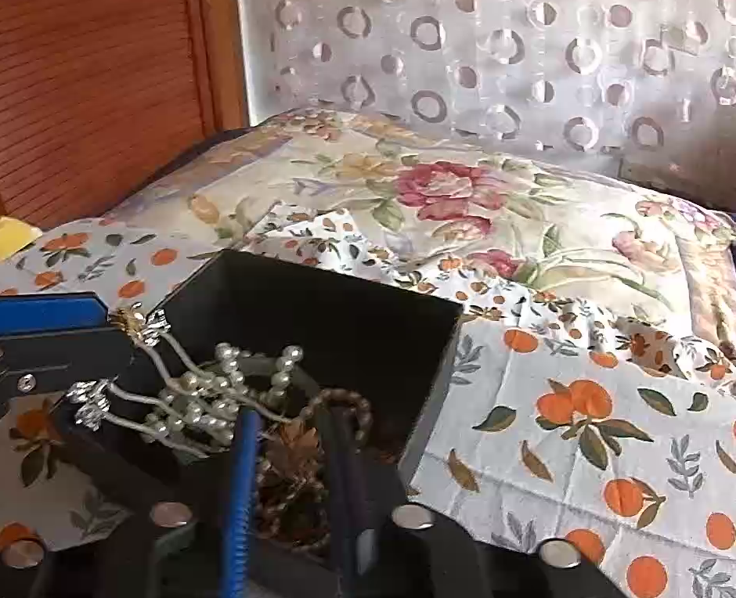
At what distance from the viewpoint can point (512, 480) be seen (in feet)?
0.65

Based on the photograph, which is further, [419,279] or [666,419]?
[419,279]

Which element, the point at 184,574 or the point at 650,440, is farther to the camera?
the point at 650,440

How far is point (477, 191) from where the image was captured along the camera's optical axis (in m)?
1.06

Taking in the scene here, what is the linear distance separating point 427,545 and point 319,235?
797 mm

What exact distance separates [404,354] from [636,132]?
1.93 m

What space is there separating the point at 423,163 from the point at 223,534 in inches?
46.27

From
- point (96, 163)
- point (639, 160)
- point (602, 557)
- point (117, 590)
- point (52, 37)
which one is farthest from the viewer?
point (639, 160)

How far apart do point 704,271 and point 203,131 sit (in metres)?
1.31

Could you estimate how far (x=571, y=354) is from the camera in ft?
0.85

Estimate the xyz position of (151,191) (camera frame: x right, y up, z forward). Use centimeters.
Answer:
(-42.8, 22.0, 88.0)

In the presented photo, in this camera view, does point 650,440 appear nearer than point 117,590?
No

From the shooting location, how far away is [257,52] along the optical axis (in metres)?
2.04

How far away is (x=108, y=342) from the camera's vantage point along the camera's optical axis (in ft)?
0.43

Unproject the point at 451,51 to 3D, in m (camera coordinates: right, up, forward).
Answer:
(0.372, 1.001, 1.769)

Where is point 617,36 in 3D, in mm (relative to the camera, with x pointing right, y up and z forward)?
(998, 985, 1470)

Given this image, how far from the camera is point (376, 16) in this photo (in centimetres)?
178.2

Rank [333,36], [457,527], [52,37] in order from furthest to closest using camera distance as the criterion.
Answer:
[333,36]
[52,37]
[457,527]

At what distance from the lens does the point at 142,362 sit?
0.626 ft

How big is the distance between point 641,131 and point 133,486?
80.78 inches

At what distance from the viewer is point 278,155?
3.692 ft

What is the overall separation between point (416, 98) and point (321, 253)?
1.51 metres

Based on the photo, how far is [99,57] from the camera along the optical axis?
2.755 feet
